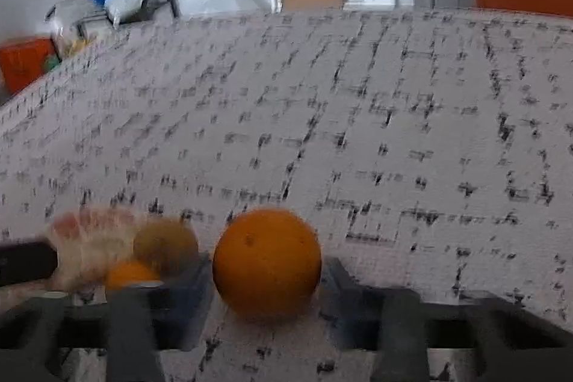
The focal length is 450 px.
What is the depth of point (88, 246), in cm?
19.1
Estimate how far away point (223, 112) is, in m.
0.291
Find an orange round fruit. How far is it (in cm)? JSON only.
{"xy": [268, 253], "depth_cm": 13.5}
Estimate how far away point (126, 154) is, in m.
0.271
